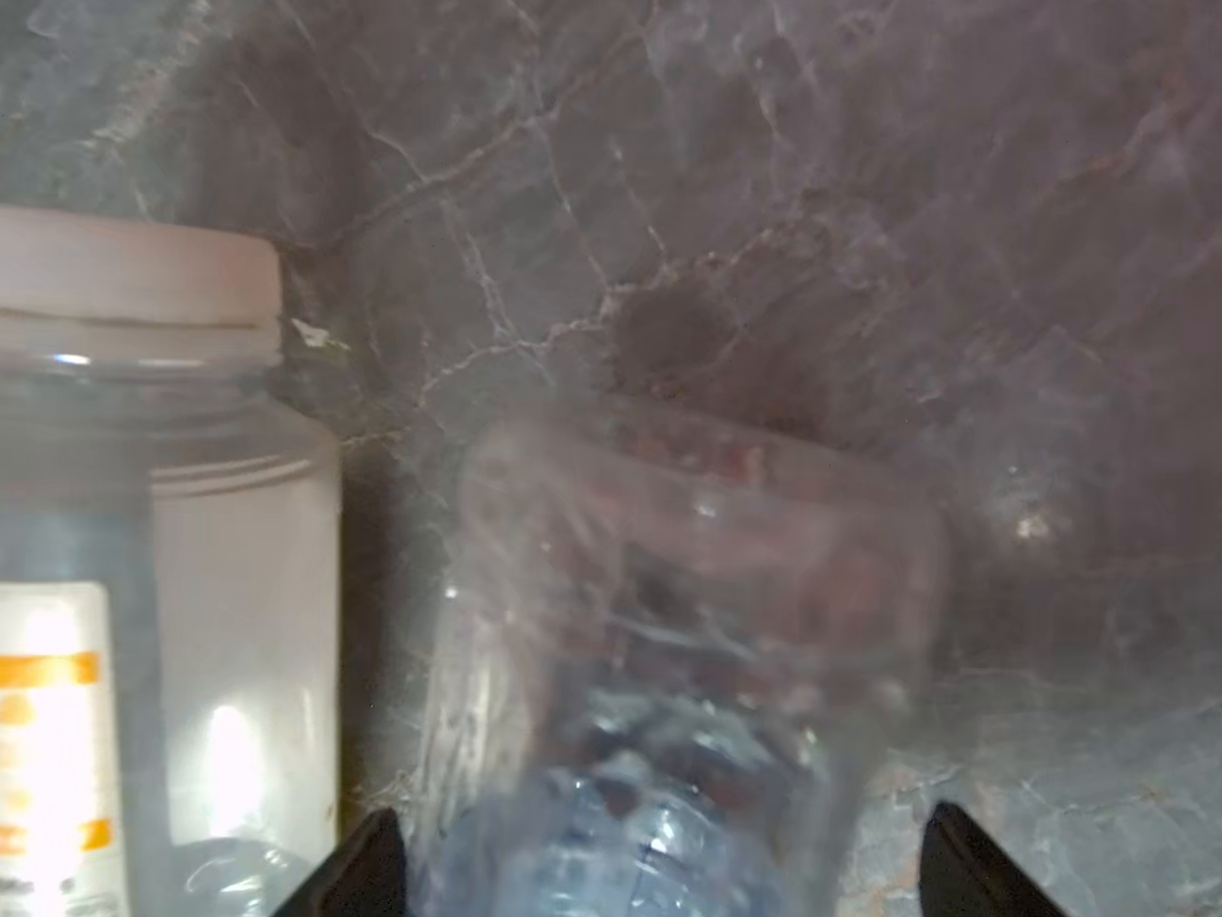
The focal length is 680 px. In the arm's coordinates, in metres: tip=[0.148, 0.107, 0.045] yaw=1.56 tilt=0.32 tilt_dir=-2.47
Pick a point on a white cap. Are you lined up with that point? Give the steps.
White cap: at (56, 266)
Spot straight below the gripper: (690, 691)
Gap right in the image ≈ -0.074 m
Gap up in the image ≈ 0.072 m
Image right, in the arm's axes = (cos(yaw), sin(yaw)) = (cos(1.56), sin(1.56)) = (0.011, 1.000)
Image up, in the arm's axes = (-sin(yaw), cos(yaw)) = (-1.000, 0.011)
Move = gap right × image right + gap up × image up = -0.074 × (0.011, 1.000) + 0.072 × (-1.000, 0.011) = (-0.073, -0.073) m
Goal = tip + move = (0.148, 0.107) + (-0.073, -0.073) = (0.075, 0.034) m
Distance to move = √((-0.073)² + (-0.073)²) = 0.103 m
Lined up (within 0.02 m)? 0.103 ≥ 0.02, so no
